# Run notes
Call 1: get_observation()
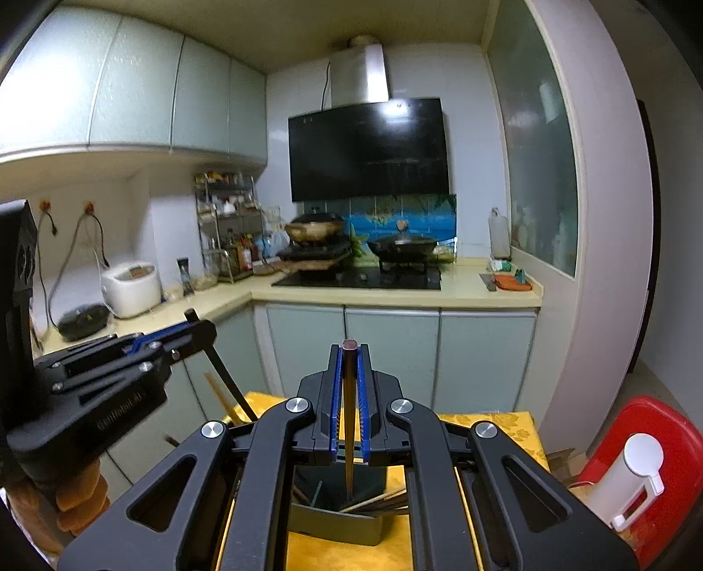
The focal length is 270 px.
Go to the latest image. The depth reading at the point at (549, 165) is 65.9 cm.
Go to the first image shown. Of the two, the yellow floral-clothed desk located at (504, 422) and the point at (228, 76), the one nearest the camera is the yellow floral-clothed desk located at (504, 422).
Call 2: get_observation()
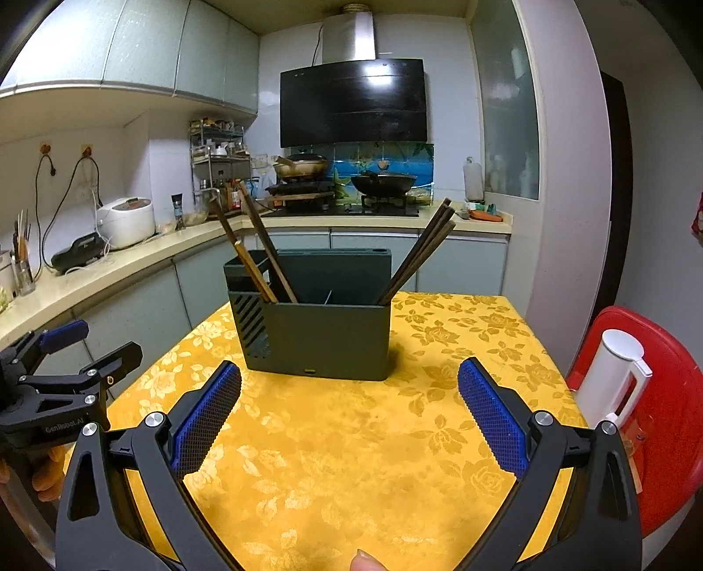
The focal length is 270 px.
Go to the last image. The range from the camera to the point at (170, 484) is 4.3 cm.
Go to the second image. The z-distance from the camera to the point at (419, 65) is 106.9 cm.
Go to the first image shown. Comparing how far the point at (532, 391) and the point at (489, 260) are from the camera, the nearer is the point at (532, 391).
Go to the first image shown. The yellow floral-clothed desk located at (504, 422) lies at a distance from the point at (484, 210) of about 114.8 cm.
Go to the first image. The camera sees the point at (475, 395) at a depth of 97.8 cm.
